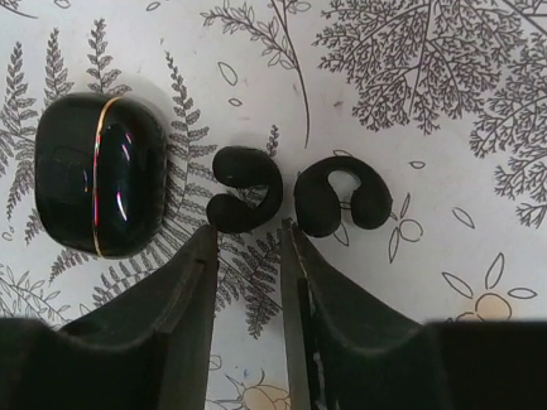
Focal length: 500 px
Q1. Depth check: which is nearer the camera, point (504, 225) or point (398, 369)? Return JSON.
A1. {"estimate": "point (398, 369)"}

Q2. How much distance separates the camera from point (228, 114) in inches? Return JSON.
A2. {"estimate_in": 6.1}

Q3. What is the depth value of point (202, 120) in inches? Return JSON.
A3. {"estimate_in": 6.3}

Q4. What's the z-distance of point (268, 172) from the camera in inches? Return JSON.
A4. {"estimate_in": 5.9}

